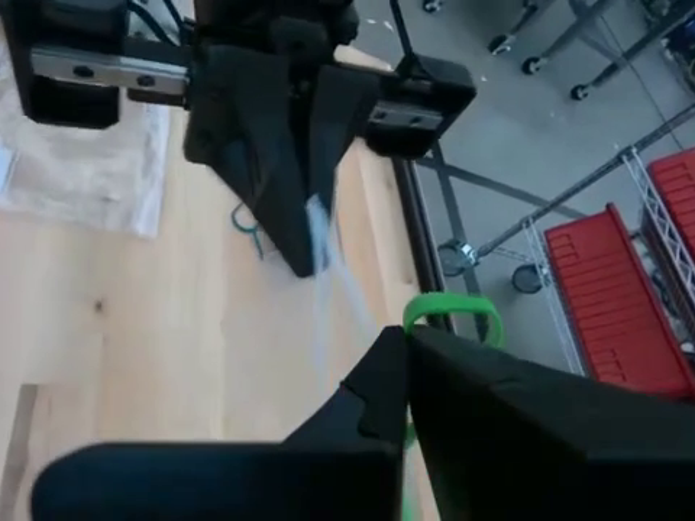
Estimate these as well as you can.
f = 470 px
Distance of the surface at [118, 75] from the lens? Measure in cm. Roughly is fine. Return JSON.
Answer:
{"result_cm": 17}
I need to know: is the surface at [191, 314] over 90 cm from the camera? Return JSON.
Answer:
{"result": false}
Which of these two is further from the camera: the surface at [388, 193], the surface at [484, 125]? Return JSON.
Answer:
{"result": "surface at [484, 125]"}
Compute the depth of the surface at [316, 306] in camera coordinates. Measure in cm. Roughly is fine. Return JSON.
Answer:
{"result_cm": 45}
Which is further off, the surface at [294, 181] or the surface at [65, 311]? Return JSON.
Answer:
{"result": "surface at [65, 311]"}
